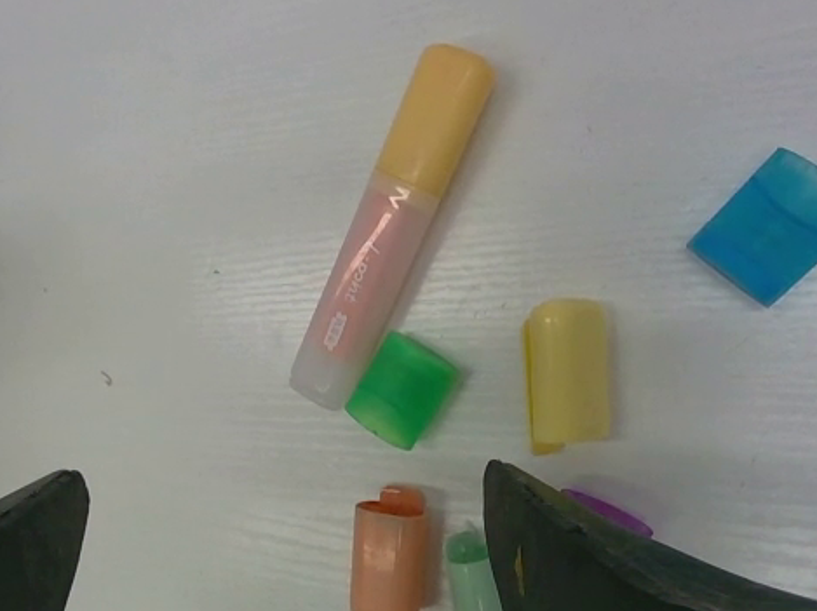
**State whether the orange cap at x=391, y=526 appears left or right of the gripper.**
right

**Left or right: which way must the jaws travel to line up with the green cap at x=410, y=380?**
right

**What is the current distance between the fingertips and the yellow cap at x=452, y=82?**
5.0 inches

